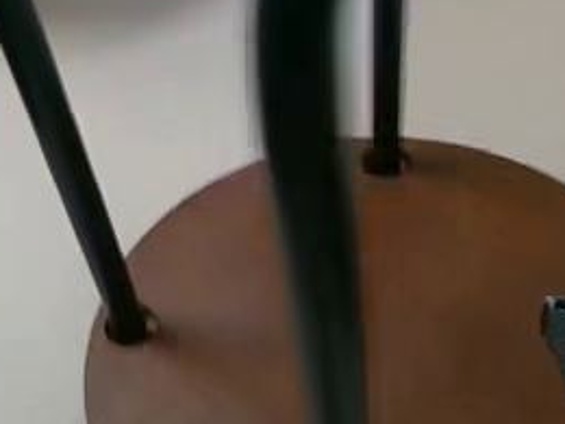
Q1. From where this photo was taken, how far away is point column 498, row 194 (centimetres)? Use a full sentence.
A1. Along the camera's viewing axis, point column 498, row 194 is 18.5cm out.

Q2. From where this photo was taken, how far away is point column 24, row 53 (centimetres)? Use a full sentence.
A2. Along the camera's viewing axis, point column 24, row 53 is 12.3cm out.

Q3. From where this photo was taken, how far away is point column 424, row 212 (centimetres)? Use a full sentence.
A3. Along the camera's viewing axis, point column 424, row 212 is 18.4cm out.

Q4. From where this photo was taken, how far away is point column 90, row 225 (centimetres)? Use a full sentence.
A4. Along the camera's viewing axis, point column 90, row 225 is 14.9cm out.

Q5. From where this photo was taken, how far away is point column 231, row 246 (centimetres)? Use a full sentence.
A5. Along the camera's viewing axis, point column 231, row 246 is 18.3cm out.

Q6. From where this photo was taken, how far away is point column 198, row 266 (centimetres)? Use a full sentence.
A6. Along the camera's viewing axis, point column 198, row 266 is 18.0cm out.

